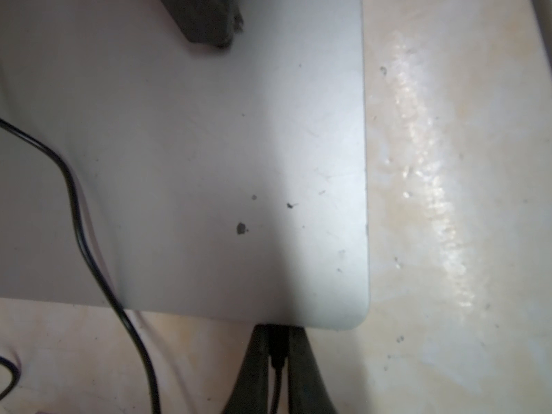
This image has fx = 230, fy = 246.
point (254, 67) camera depth - 8.3 cm
point (478, 175) depth value - 7.9 cm
point (276, 346) camera depth - 9.4 cm
